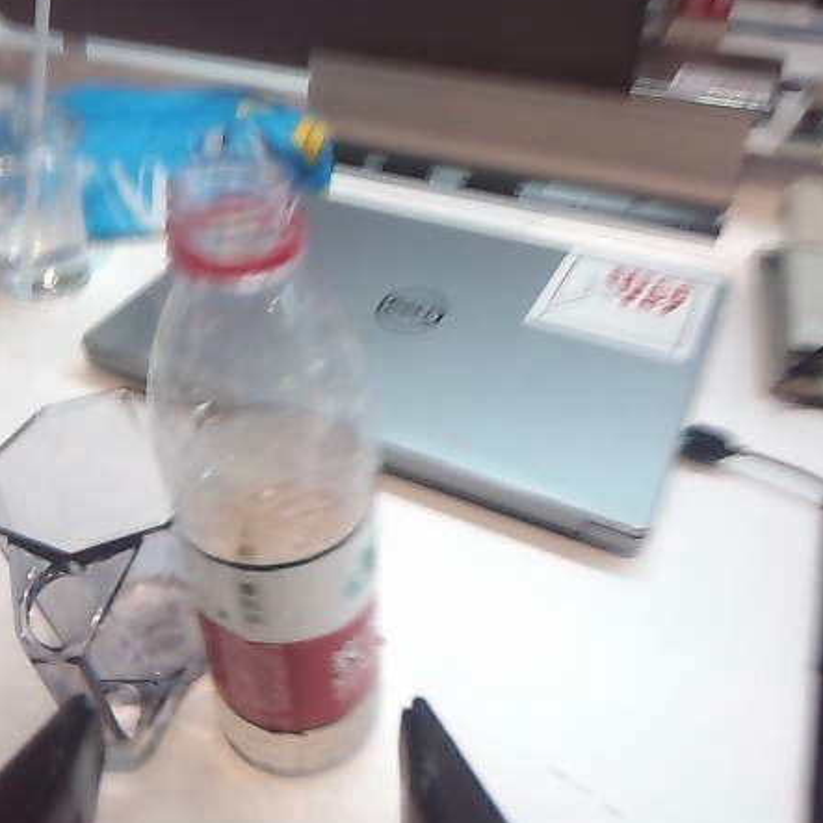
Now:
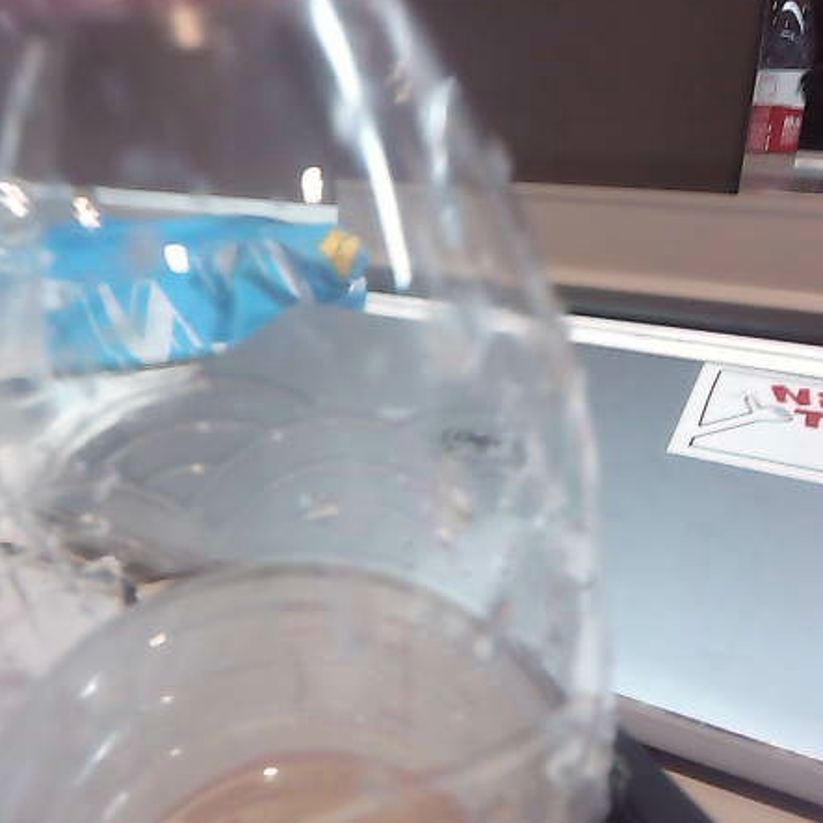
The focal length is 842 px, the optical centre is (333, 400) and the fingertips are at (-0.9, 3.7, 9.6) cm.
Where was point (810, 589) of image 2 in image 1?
[581, 415]
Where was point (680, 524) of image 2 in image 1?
[515, 374]
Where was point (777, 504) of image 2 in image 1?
[580, 361]
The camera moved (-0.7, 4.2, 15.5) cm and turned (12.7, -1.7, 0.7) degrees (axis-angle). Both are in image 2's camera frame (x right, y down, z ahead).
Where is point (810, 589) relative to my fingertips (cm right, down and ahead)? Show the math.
Match in image 1: (581, 415)
Lens distortion: small
With the camera's turn undone = (581, 415) rotated by (-12.7, 1.7, -0.7) degrees = (617, 603)
Parallax in x = 617 - 810 = -193 px
Pixels from centre = 617 - 333 = 284 px
Depth = (focal length * move right - pixels from centre * move ahead) / parallax = (842 * (-0.7) - 284 * 15.5) / (-193) = (-589.4 - 4402) / (-193) = -4991.4 / (-193) = 25.9 cm
Right of the camera: about 14.5 cm
Down from the camera: about 5.8 cm
Offset = (right, down, depth) - fingertips = (14.5, 5.8, 25.9) - (-0.9, 3.7, 9.6) = (15.4, 2.1, 16.3) cm
Between the fingers? no
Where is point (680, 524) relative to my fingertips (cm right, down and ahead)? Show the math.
Match in image 1: (515, 374)
Lens distortion: small
With the camera's turn undone = (515, 374) rotated by (-12.7, 1.7, -0.7) degrees = (546, 561)
Parallax in x = 546 - 680 = -134 px
Pixels from centre = 546 - 333 = 213 px
Depth = (focal length * move right - pixels from centre * move ahead) / parallax = (842 * (-0.7) - 213 * 15.5) / (-134) = (-589.4 - 3301.5) / (-134) = -3890.9 / (-134) = 29.0 cm
Right of the camera = (x - centre x) * depth / focal length = (680 - 333) * 29.0 / 842 = 12.0 cm
Down from the camera = (y - centre y) * depth / focal length = (524 - 400) * 29.0 / 842 = 4.3 cm
Offset = (right, down, depth) - fingertips = (12.0, 4.3, 29.0) - (-0.9, 3.7, 9.6) = (12.9, 0.6, 19.4) cm
Between the fingers? no
